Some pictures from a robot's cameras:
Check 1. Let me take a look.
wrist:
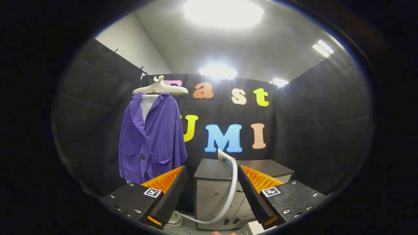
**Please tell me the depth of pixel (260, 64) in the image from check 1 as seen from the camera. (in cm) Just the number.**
238

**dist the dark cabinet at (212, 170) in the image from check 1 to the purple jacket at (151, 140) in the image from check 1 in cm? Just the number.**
35

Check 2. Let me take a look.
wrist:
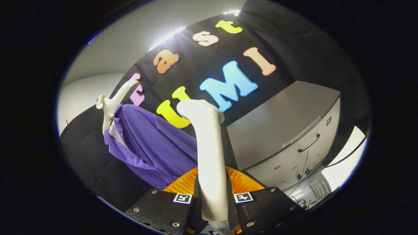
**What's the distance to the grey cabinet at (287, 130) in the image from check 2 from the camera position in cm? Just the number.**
30

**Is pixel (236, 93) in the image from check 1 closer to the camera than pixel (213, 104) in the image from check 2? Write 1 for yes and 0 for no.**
0

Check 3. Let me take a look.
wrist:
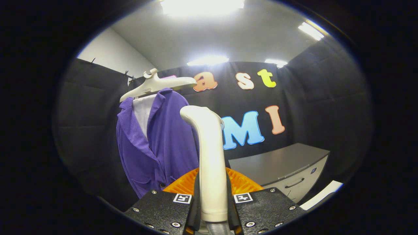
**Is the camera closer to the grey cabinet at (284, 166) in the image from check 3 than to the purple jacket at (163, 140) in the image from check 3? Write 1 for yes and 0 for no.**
0

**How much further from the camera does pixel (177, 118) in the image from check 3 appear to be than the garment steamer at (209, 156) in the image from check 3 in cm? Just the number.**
21

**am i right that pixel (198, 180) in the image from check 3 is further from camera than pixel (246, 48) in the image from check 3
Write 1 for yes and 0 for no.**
0

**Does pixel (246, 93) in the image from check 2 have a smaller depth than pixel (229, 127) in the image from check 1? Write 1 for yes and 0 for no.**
1

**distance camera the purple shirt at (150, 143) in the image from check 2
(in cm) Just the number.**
30

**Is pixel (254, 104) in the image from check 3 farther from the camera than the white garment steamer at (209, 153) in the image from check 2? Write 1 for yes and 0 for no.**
1

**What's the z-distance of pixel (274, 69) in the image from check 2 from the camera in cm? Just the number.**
66

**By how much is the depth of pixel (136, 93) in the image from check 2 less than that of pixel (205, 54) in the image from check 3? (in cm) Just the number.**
156

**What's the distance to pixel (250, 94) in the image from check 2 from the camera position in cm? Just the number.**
75

